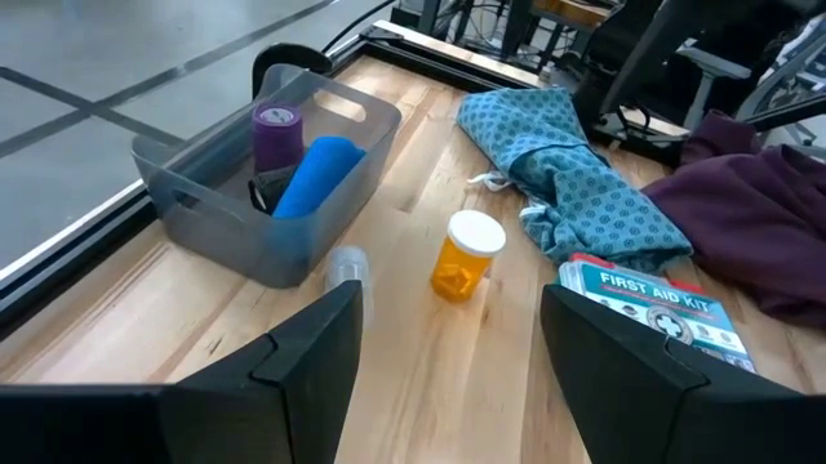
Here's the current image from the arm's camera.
To keep away from the blue roll @ column 316, row 174, should the gripper head left or head right? Return JSON.
=> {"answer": "right"}
In the camera's frame, what displacement brings the blue roll @ column 316, row 174 to where the grey bin @ column 221, row 212 is? Give left/right, up/down and forward/back. (in millimetres) Use signs: + is right and up and forward. Return JSON.
=> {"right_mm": -51, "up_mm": -31, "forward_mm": -50}
